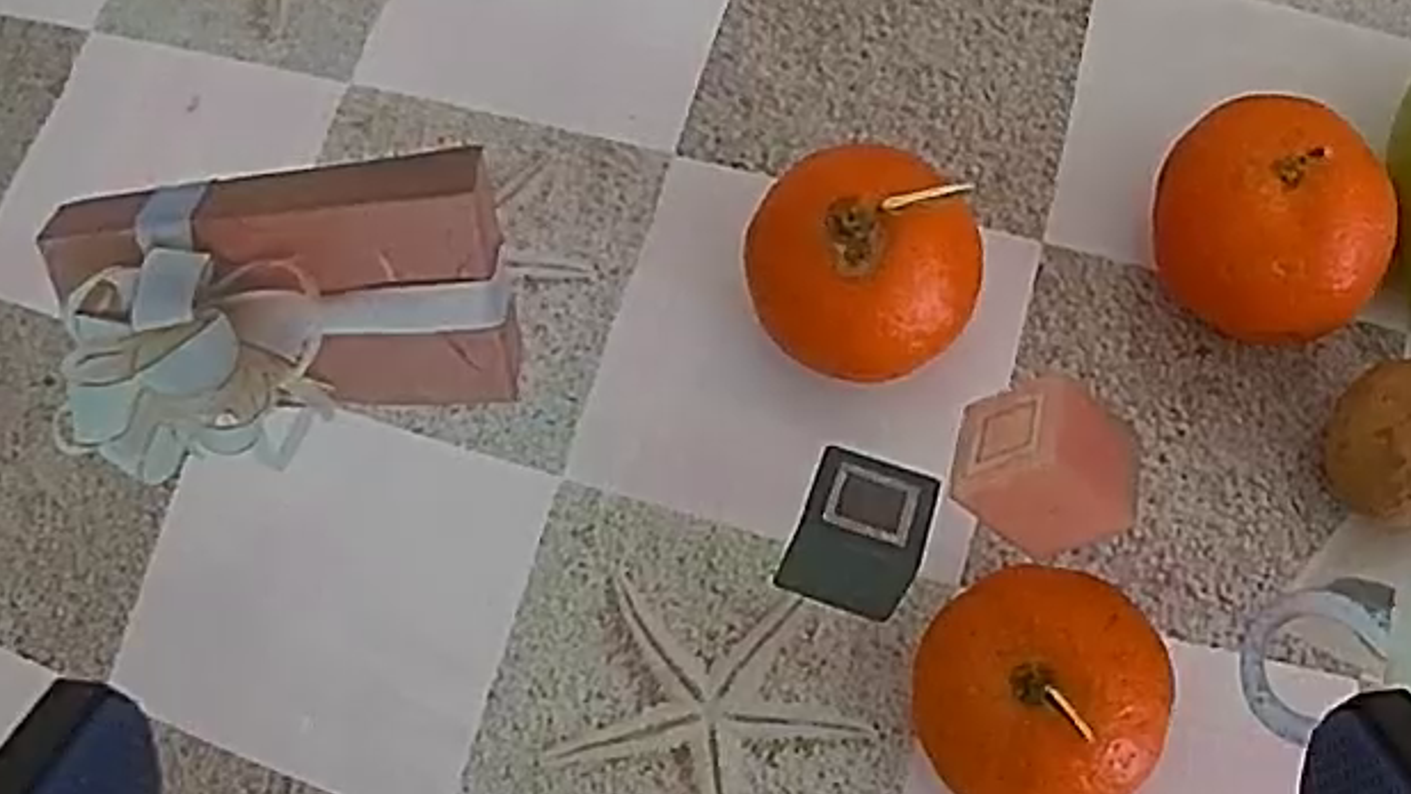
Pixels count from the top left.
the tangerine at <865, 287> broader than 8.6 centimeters no
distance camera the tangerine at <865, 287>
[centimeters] ~20.5 centimeters
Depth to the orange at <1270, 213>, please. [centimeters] ~20.0 centimeters
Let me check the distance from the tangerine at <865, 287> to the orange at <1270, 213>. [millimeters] ~63 millimeters
